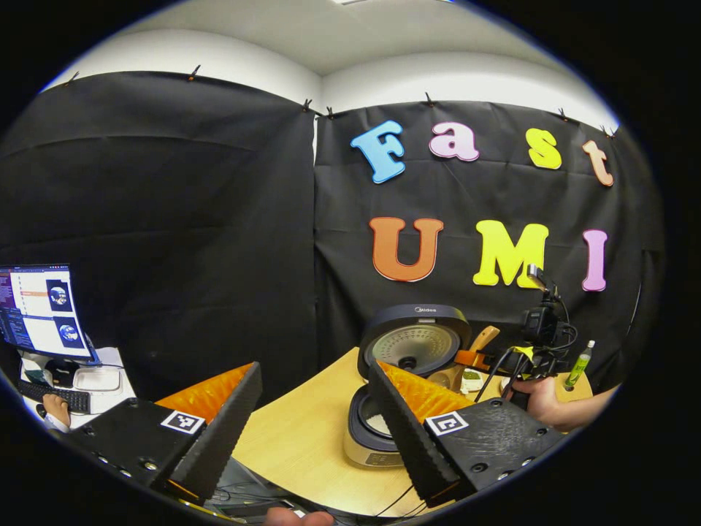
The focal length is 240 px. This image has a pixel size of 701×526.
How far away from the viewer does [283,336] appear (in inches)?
38.07

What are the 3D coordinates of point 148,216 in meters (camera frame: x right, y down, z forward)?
(-0.623, -0.171, 0.512)

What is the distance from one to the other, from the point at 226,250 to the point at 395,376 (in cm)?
80.4

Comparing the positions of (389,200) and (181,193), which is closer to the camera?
(181,193)

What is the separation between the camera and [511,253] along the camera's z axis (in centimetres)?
77.6

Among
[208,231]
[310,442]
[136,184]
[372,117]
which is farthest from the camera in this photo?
[372,117]

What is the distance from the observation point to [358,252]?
3.362 feet

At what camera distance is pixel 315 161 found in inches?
42.24

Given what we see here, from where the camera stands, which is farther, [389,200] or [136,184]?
[389,200]

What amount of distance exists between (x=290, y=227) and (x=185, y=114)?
714mm

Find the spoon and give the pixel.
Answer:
(485, 339)

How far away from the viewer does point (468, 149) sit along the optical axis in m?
0.800

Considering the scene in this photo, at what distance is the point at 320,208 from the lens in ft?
3.552

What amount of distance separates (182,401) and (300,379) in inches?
45.62

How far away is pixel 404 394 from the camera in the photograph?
102mm

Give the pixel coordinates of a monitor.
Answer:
[38,310]

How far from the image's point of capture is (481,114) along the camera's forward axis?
0.735m

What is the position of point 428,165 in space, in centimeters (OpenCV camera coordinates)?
(34.4, -47.1, 88.7)

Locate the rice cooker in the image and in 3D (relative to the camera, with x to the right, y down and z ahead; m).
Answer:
(369, 438), at (0.046, 0.350, 0.300)

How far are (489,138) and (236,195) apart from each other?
109.5cm
